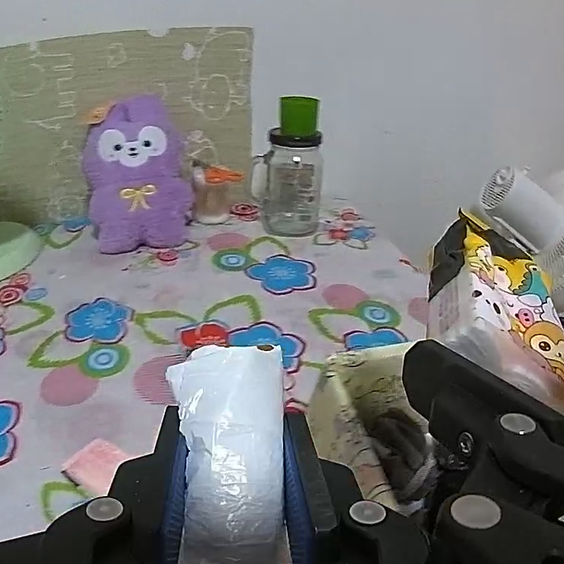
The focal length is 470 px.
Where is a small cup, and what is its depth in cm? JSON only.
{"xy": [214, 194], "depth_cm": 64.7}
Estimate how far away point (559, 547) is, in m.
0.04
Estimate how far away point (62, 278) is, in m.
0.55
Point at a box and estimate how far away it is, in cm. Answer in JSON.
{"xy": [405, 446], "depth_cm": 26.5}
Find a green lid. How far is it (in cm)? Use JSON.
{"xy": [299, 117], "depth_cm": 55.7}
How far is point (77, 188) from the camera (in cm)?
68.3
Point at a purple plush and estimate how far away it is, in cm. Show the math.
Position in the image: (138, 179)
Edge pixels: (86, 180), (181, 168)
Apparent span = √((181 - 86)² + (180 - 168)²) = 96 px
True span ≈ 12.8 cm
Depth = focal length × true span / apparent span = 470 × 12.8 / 96 = 62.7 cm
